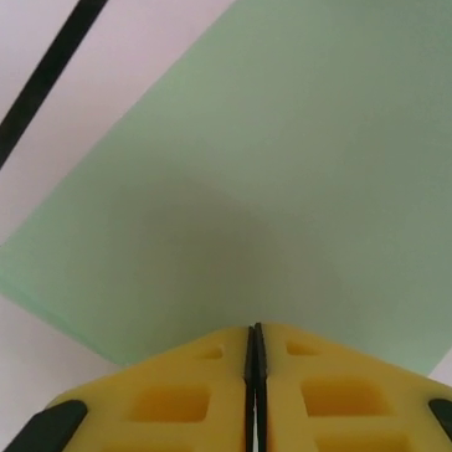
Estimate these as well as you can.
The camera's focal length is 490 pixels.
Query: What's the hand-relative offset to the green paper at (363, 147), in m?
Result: right by 0.023, up by 0.029 and forward by 0.030
